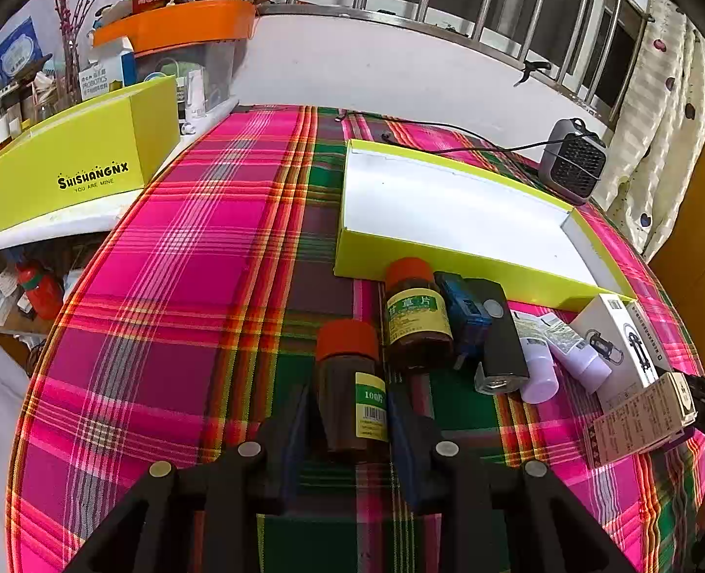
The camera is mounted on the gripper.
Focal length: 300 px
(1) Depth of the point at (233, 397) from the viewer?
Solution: About 12.2 cm.
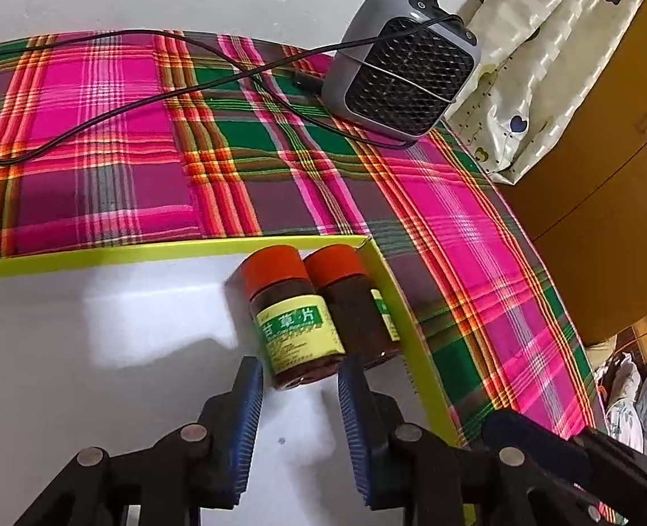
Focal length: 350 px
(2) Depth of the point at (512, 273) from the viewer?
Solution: About 29.7 cm.
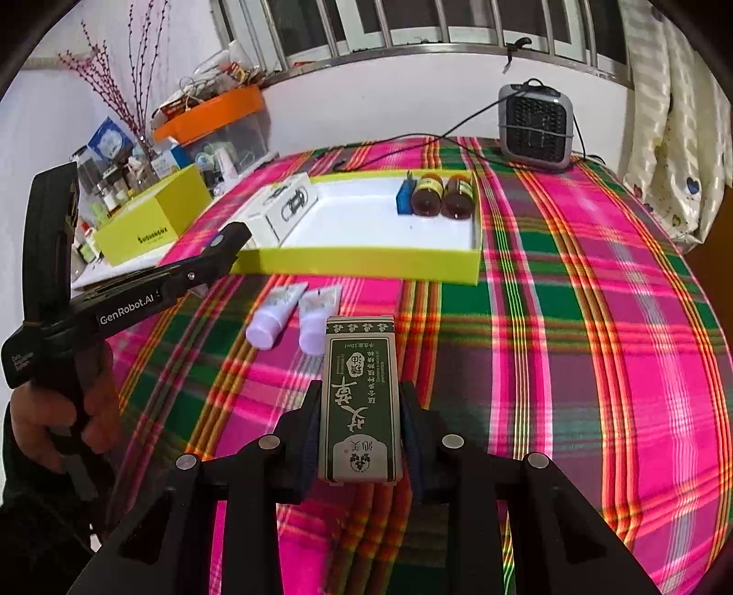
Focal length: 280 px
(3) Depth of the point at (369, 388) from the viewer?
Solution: About 10.9 cm.
